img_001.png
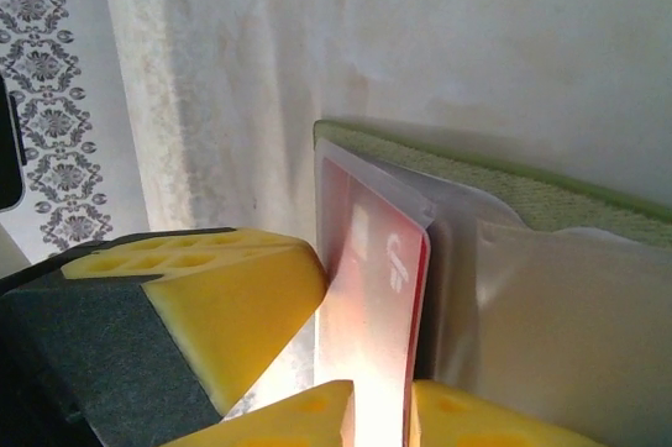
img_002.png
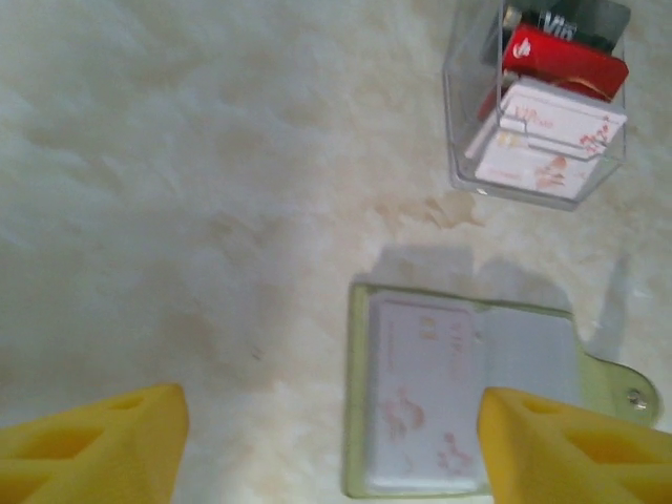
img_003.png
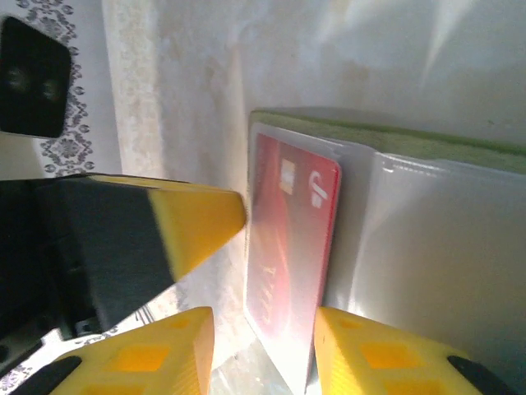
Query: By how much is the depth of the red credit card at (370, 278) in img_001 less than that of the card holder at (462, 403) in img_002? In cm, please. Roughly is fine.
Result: 9 centimetres.
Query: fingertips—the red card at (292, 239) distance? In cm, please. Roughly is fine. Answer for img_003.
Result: ~3 centimetres.
